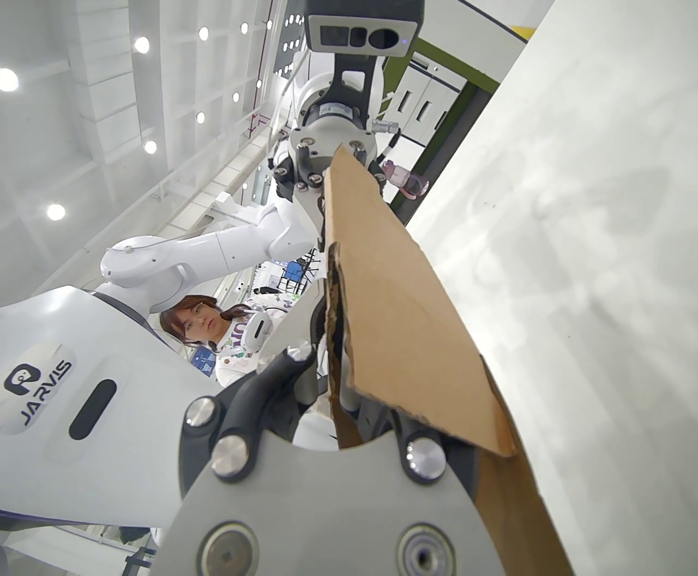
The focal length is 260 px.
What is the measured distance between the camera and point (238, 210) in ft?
17.97

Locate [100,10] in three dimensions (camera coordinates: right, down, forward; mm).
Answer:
(-3070, -3286, 2763)

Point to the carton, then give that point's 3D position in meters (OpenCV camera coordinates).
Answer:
(397, 327), at (0.017, 0.017, 0.081)

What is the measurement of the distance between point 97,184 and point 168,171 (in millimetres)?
1306

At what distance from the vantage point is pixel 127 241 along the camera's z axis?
443mm

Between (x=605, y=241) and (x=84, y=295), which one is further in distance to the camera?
(x=84, y=295)

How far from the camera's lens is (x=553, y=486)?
16.9cm

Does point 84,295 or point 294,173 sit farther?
point 84,295

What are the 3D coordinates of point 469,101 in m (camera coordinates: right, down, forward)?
(0.414, -0.566, 0.829)

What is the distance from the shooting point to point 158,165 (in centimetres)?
454.6

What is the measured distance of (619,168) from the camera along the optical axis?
0.636ft

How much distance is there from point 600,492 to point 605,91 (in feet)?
1.10

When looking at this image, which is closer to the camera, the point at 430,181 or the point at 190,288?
the point at 190,288

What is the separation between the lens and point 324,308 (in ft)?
0.34

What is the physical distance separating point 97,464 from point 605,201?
0.58 m

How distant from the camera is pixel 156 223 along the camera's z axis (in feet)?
16.04

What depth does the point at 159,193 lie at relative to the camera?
15.724 ft

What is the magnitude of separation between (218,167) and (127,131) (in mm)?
2109
